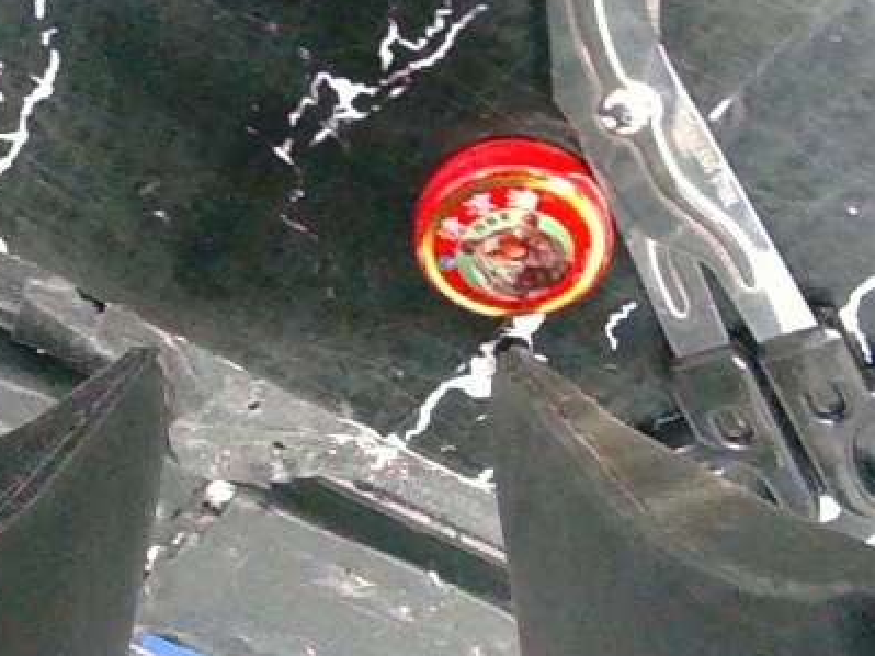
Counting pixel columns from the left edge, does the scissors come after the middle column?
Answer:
yes
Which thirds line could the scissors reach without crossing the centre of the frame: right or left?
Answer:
right
